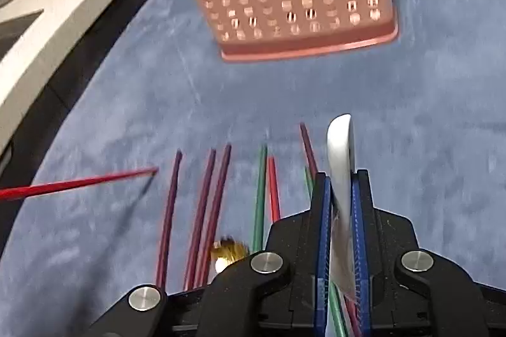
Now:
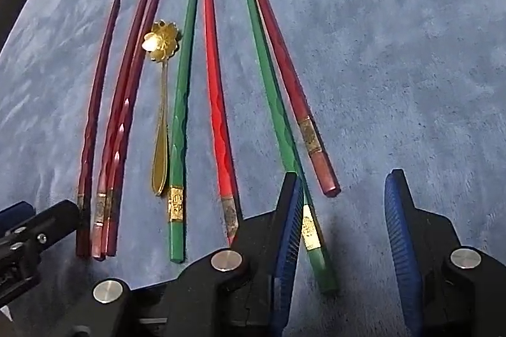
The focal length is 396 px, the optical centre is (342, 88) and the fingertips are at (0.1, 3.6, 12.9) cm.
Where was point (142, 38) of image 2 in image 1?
[208, 246]
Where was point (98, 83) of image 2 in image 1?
[161, 277]
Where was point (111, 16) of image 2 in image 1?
[169, 200]
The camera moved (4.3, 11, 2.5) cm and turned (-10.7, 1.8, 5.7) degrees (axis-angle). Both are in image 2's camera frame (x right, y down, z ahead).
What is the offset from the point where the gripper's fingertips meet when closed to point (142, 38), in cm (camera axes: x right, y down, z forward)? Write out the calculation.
Match in image 1: (208, 246)
Lens distortion: too large to triangulate
Estimated depth: about 25.6 cm
Right of the camera: about -14.3 cm
Down from the camera: about -3.6 cm
Offset = (right, down, depth) - fingertips = (-14.3, -3.6, 25.6) - (0.1, 3.6, 12.9) = (-14.4, -7.2, 12.7) cm
Would closing now pinch that exact spot? no
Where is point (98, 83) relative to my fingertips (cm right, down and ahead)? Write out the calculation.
Match in image 1: (161, 277)
Lens distortion: too large to triangulate
Estimated depth: about 24.7 cm
Right of the camera: about -17.6 cm
Down from the camera: about -0.3 cm
Offset = (right, down, depth) - fingertips = (-17.6, -0.3, 24.7) - (0.1, 3.6, 12.9) = (-17.7, -3.9, 11.8) cm
Would closing now pinch that exact spot? no
